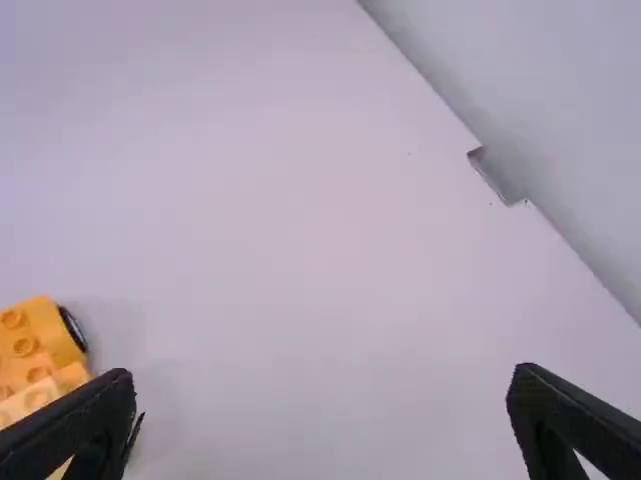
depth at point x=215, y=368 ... 23 centimetres.
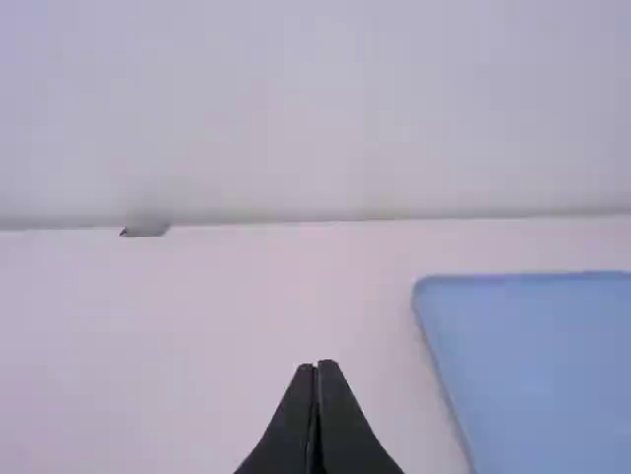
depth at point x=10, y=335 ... 38 centimetres.
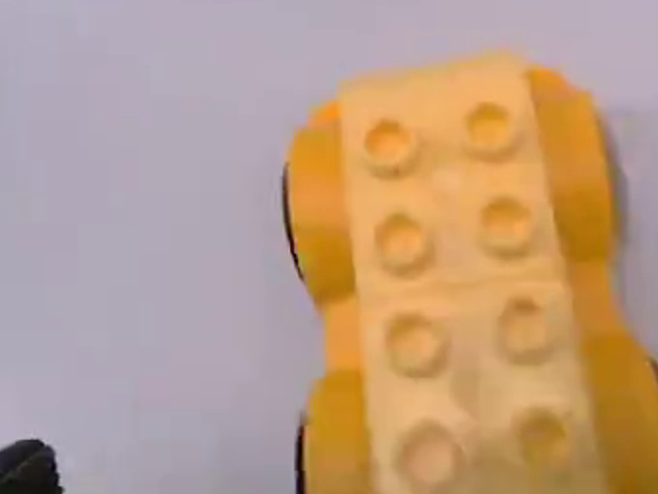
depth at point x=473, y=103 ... 12 centimetres.
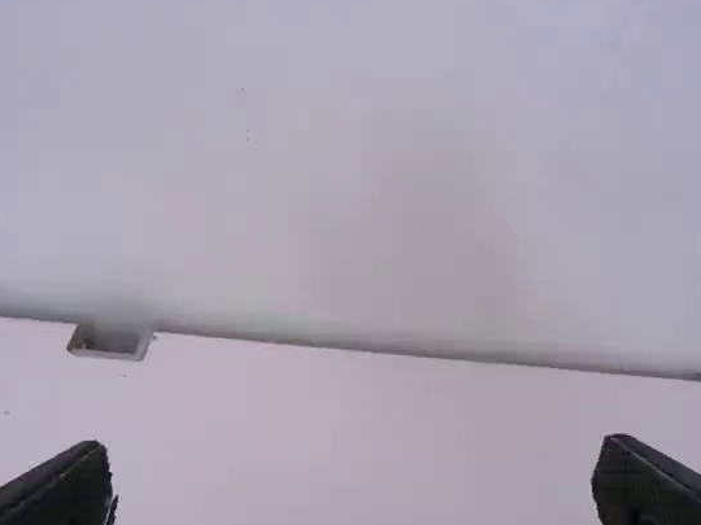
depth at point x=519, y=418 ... 44 centimetres.
